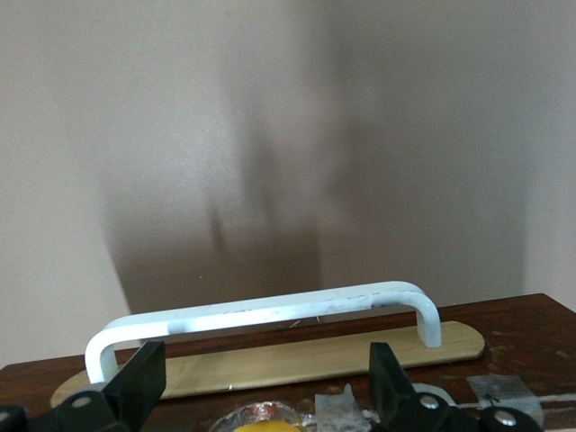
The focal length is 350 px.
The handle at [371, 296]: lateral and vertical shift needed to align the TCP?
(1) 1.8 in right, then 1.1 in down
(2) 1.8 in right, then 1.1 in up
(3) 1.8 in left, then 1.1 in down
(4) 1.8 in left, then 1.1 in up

(2) 1.8 in right, then 1.1 in up

